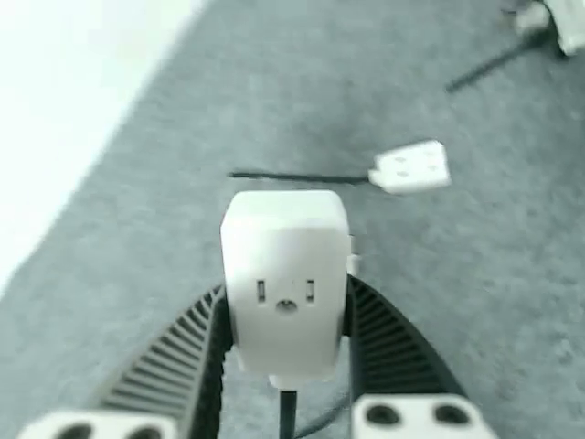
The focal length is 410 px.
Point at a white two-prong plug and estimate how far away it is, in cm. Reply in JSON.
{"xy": [413, 168], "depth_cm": 31.3}
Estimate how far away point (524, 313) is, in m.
0.29
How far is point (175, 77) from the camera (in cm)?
44.1
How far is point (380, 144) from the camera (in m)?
0.35
